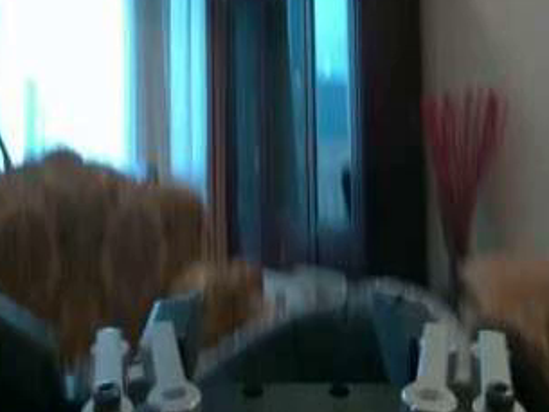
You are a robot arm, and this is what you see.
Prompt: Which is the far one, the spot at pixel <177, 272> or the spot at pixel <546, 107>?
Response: spot at pixel <546, 107>

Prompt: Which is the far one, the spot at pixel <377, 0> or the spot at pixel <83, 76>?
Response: spot at pixel <83, 76>

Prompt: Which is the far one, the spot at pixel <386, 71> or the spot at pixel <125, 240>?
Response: spot at pixel <386, 71>

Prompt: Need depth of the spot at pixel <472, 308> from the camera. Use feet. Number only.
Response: 7

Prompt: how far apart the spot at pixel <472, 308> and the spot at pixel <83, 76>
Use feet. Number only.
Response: 9

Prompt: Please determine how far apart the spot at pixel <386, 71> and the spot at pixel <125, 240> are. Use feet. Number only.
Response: 5

